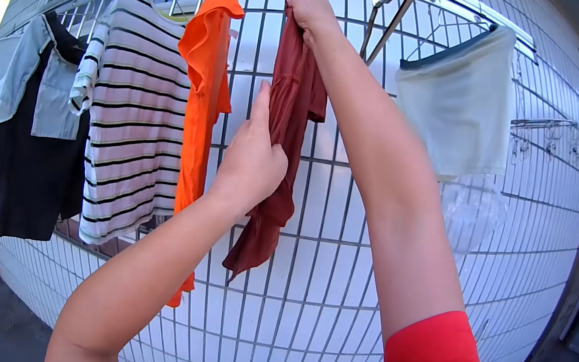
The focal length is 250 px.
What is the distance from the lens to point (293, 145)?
0.544m

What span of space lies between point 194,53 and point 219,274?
30.43 inches

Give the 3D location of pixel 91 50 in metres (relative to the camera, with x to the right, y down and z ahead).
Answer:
(-0.287, -0.195, 0.243)

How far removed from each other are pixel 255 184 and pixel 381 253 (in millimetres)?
136

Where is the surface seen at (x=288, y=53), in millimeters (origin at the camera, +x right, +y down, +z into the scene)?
(2, -158, 281)

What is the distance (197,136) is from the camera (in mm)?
285

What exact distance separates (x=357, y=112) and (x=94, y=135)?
380 millimetres

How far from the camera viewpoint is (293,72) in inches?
11.26

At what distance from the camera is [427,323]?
0.481ft

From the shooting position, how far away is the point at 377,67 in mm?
736

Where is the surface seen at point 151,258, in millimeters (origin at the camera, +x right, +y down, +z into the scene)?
(-110, 65, 174)

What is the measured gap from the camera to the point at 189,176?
28.1 cm

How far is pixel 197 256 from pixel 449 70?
51.5cm

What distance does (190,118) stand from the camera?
274mm

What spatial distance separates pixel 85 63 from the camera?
0.241 meters

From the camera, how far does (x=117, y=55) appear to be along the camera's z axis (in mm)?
318

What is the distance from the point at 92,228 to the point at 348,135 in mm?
423

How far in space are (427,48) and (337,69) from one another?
0.728m
